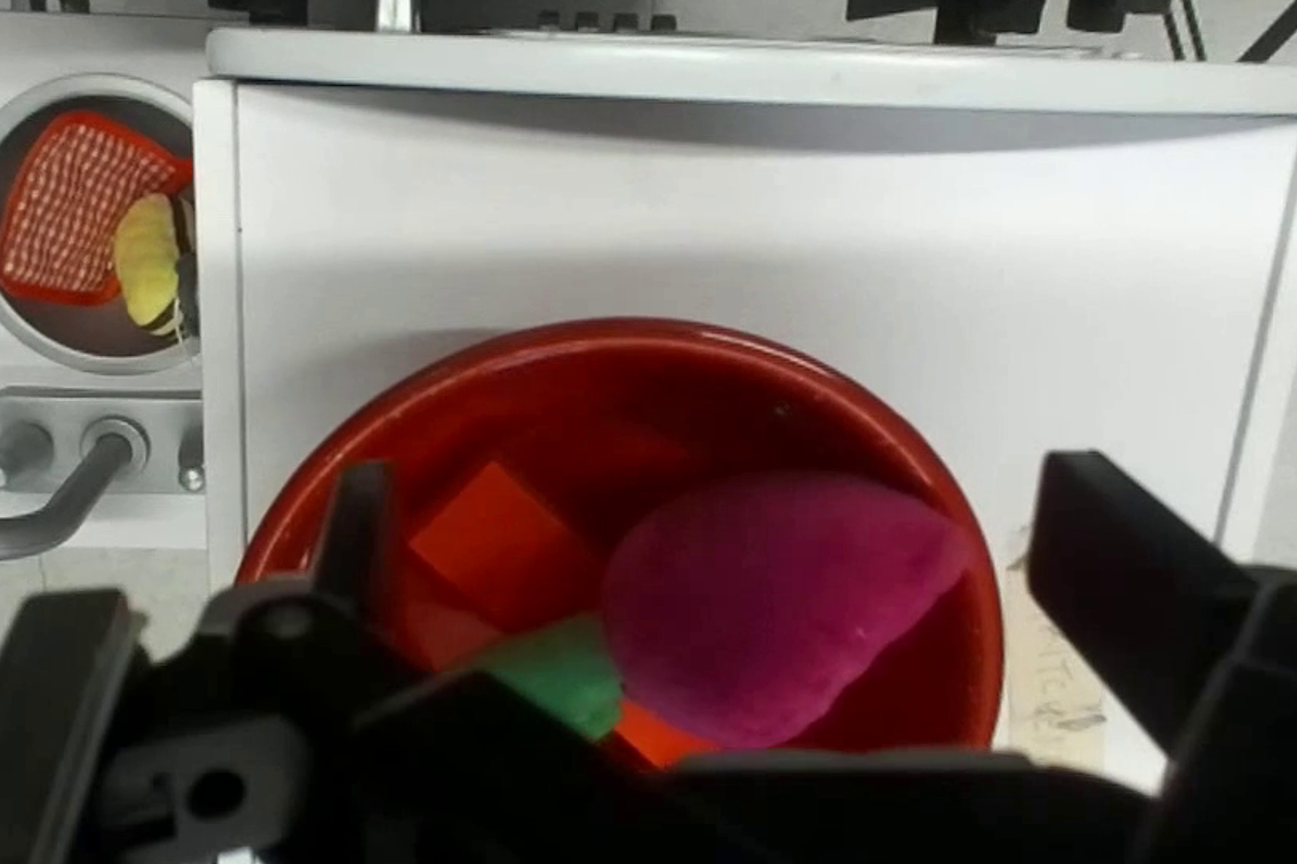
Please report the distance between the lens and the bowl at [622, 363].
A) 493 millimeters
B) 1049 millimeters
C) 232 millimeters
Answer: C)
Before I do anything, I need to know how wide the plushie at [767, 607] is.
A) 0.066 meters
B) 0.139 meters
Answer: A)
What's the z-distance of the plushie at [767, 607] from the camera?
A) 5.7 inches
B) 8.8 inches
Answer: B)
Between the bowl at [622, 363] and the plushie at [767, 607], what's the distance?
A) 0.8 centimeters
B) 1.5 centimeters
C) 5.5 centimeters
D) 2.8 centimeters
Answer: C)
